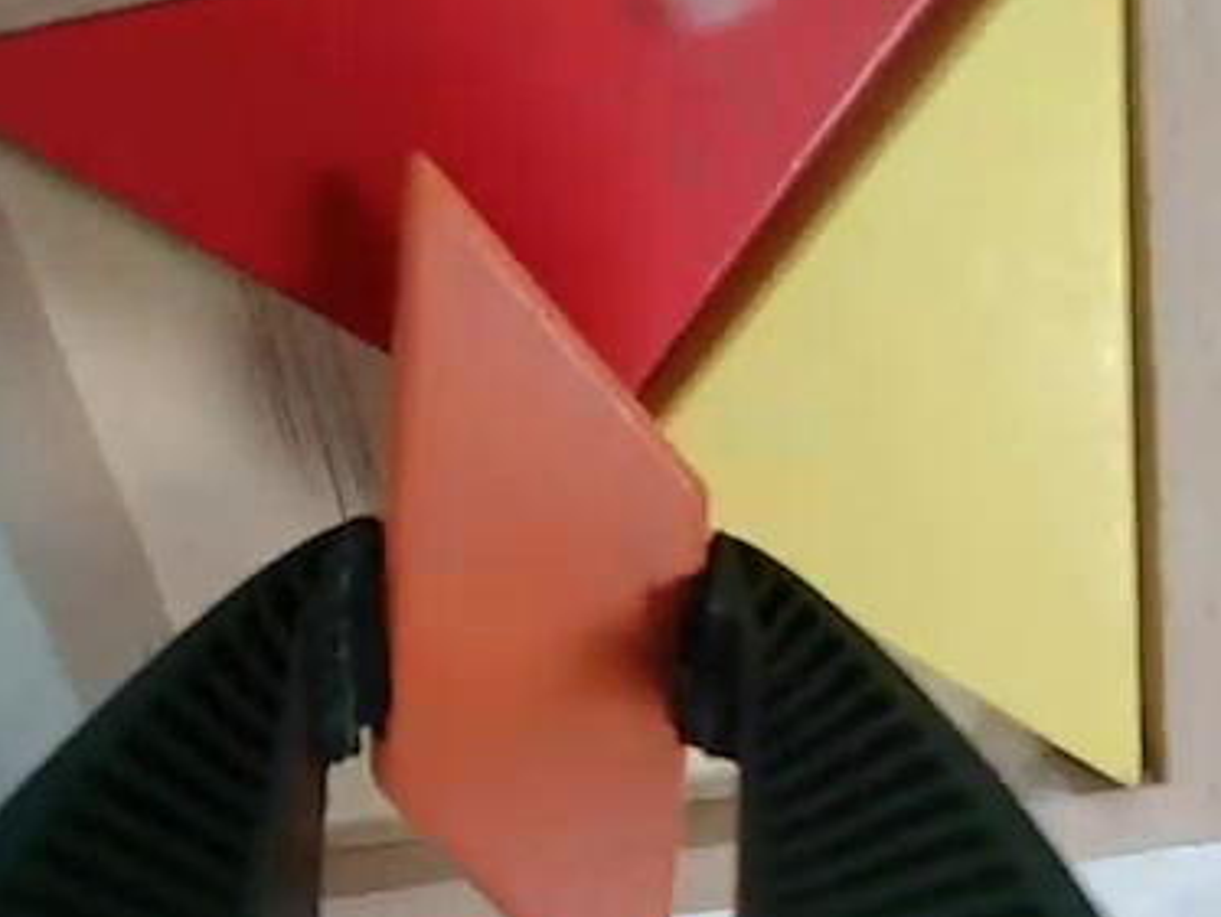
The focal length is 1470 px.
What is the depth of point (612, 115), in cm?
12.3
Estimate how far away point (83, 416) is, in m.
0.142
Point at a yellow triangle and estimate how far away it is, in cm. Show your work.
Pixel: (905, 419)
Endpoints: (733, 323), (1132, 314)
Apparent span = sqrt((1132 - 733)^2 + (323 - 314)^2) = 399 px
True span: about 3.5 cm
Depth = focal length * true span / apparent span = 1470 * 3.5 / 399 = 12.9 cm
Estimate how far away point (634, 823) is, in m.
0.125
